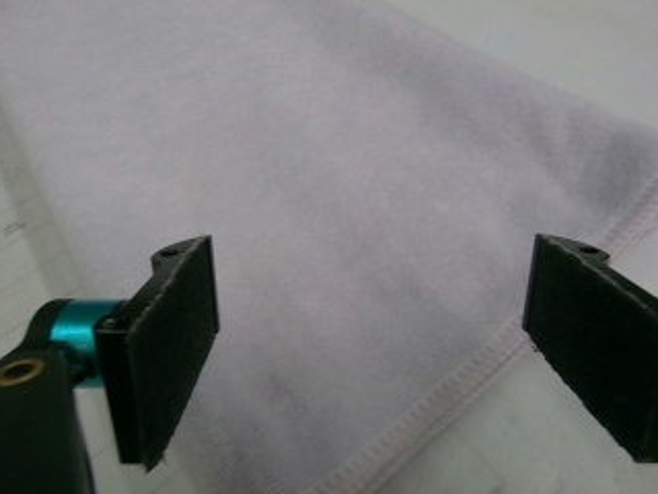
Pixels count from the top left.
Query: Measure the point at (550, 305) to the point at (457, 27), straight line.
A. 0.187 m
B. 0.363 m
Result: A.
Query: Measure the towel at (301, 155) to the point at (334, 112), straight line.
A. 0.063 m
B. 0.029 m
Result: B.
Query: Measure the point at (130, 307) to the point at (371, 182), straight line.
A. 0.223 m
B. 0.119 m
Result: B.
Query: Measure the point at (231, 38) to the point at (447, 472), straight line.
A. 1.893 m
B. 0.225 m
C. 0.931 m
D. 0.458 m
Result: B.
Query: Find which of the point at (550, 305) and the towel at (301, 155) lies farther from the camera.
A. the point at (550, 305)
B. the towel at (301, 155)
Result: B.
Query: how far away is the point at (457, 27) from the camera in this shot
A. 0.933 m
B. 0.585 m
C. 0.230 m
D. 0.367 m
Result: C.
